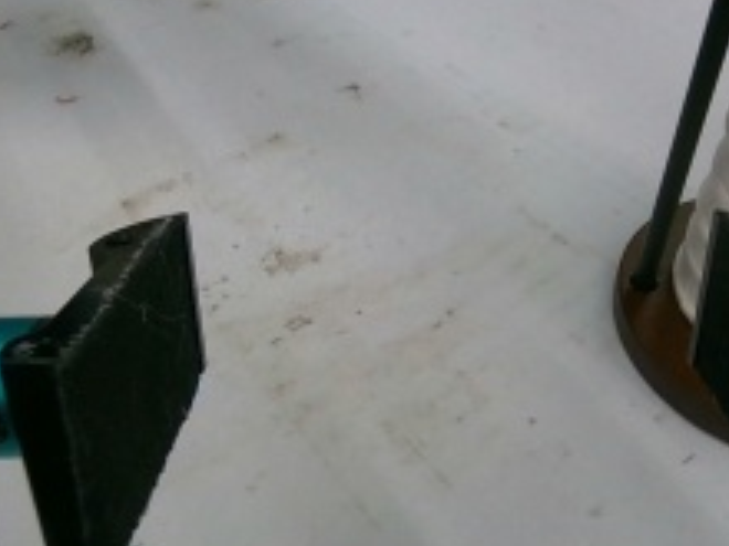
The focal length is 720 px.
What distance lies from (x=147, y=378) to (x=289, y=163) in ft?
0.72

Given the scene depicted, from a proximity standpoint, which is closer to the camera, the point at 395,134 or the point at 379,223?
the point at 379,223

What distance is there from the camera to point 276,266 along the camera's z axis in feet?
0.86

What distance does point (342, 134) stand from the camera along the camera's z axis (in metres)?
0.32

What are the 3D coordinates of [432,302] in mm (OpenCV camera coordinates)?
(23, 10, 245)

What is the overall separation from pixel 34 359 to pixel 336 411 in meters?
0.15

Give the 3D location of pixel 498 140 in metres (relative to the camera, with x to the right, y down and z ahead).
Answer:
(0.058, -0.056, 0.307)

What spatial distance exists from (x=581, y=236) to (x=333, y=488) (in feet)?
0.43

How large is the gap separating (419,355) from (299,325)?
0.137 ft

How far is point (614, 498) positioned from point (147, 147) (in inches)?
9.32

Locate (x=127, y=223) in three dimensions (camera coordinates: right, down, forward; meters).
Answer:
(-0.092, -0.019, 0.283)

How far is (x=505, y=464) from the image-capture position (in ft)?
0.66

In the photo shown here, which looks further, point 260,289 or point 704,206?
point 260,289

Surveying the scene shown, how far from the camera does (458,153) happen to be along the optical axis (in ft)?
0.99

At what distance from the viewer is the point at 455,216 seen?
27.5 centimetres

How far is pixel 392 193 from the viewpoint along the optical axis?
0.29 meters

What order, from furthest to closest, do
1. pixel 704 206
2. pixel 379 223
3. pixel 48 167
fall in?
pixel 48 167 > pixel 379 223 > pixel 704 206

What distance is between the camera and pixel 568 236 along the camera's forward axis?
0.864 feet

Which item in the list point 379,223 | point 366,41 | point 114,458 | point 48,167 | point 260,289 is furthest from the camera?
point 366,41

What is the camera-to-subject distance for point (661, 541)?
7.15 inches

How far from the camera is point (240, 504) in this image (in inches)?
7.75

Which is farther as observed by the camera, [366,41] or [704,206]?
[366,41]

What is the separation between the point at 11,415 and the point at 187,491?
13.5 cm
